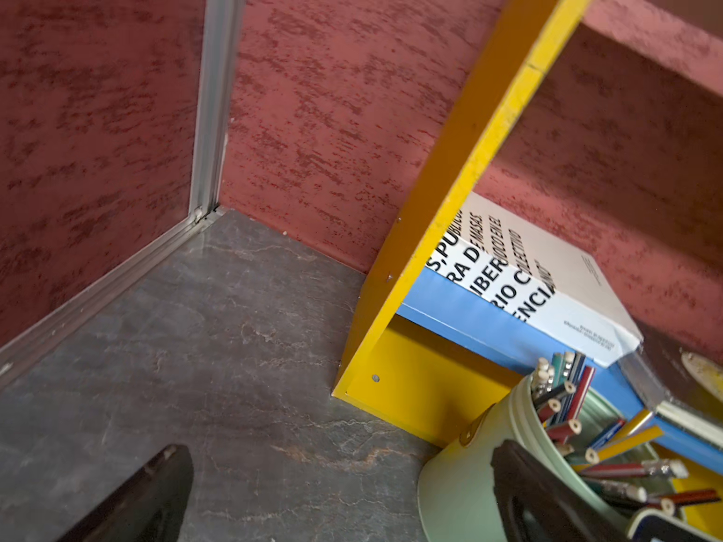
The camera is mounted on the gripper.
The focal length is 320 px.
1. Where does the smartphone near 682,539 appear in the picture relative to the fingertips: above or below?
Below
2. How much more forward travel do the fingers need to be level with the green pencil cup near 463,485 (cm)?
9.4 centimeters
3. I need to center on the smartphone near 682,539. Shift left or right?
Right
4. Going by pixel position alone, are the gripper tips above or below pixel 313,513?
Above
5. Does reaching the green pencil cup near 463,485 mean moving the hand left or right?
Right
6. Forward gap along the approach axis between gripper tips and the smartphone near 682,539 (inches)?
1.0 inches
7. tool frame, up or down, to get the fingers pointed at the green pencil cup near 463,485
Down
